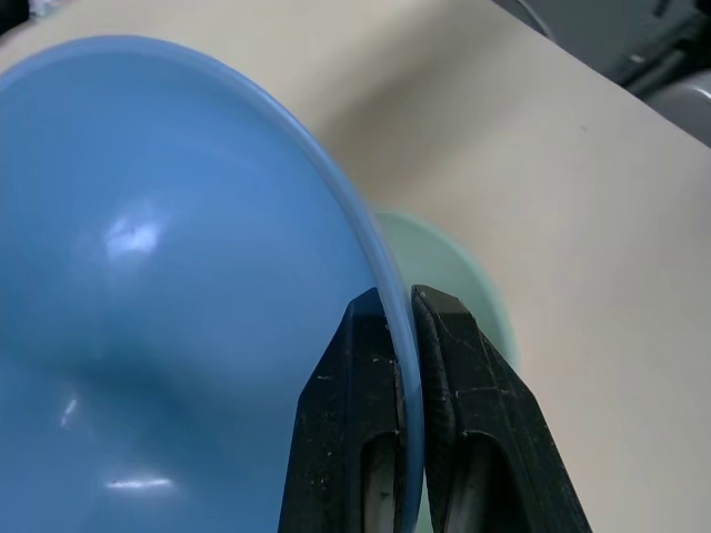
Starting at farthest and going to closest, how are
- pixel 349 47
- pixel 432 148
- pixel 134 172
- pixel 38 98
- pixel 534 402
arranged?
pixel 349 47 → pixel 432 148 → pixel 134 172 → pixel 38 98 → pixel 534 402

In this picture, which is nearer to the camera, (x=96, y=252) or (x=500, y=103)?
(x=96, y=252)

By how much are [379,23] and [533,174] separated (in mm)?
163

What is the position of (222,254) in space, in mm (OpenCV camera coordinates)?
(-35, -4, 116)

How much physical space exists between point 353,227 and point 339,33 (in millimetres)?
278

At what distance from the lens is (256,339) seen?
117 mm

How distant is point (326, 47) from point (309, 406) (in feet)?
0.973

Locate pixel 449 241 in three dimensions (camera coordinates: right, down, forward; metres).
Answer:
(0.045, -0.013, 0.212)

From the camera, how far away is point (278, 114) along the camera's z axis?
83mm

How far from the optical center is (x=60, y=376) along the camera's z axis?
0.436 feet

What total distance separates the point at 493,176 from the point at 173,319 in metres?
0.171

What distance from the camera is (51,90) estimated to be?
3.76 inches

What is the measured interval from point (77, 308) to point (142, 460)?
50mm

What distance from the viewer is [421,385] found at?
0.228 ft

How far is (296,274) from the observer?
0.106m

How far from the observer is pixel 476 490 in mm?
62

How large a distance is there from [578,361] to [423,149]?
13.5cm

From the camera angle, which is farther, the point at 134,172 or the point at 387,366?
the point at 134,172

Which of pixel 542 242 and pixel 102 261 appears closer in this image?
pixel 102 261

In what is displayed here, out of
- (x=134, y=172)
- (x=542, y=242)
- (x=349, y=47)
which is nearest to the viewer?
(x=134, y=172)

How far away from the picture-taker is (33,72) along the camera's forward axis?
9.1cm

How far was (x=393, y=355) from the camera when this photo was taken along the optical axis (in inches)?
2.70

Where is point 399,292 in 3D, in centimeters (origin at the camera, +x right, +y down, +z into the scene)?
(0.7, 0.4, 7.1)
